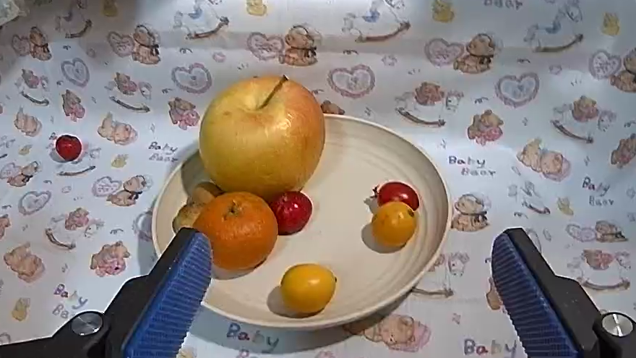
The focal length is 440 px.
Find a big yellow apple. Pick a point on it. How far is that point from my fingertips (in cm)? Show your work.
Where the fingertips would meet: at (357, 237), depth ≈ 12.9 cm
Big yellow apple: at (262, 131), depth ≈ 26.8 cm
Forward = object depth − fingertip depth = 26.8 − 12.9 = 13.9 cm
Right of the fingertips ≈ -5.7 cm
Down from the fingertips ≈ -2.6 cm
Straight-line distance = √(forward² + right² + down²) = √(13.9² + (-5.7)² + (-2.6)²) = 15.2 cm
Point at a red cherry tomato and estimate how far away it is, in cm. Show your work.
Pixel: (387, 193)
Opposite edges: (374, 191), (418, 197)
Size in the image = √((418 − 374)² + (197 − 191)²) = 44 px
Real size ≈ 3.0 cm
Depth = focal length × real size ÷ size in the image = 440 × 3.0 ÷ 44 = 30.0 cm
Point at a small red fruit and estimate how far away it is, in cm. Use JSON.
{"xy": [290, 206], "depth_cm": 27.7}
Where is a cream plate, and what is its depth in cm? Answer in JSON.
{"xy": [362, 157], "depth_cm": 34.5}
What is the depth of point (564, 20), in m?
0.289
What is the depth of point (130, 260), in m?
0.265
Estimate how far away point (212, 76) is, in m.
0.346
